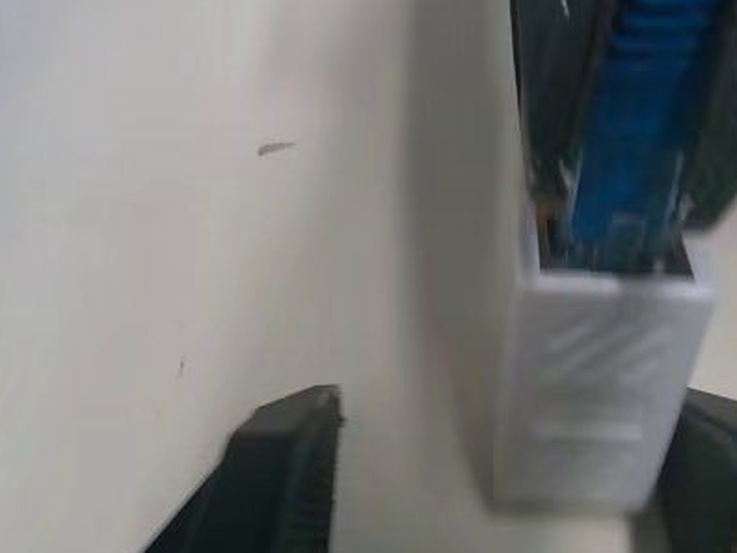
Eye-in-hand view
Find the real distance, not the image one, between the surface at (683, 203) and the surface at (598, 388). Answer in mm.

21

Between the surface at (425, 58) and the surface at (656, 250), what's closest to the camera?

surface at (656, 250)

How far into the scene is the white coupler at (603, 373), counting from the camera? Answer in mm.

72

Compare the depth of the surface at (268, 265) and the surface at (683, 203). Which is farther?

surface at (268, 265)

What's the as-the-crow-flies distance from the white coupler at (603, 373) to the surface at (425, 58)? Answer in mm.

91

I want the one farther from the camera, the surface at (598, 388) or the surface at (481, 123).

surface at (481, 123)

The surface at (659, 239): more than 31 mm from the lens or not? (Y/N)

Y

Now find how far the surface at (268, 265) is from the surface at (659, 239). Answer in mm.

67

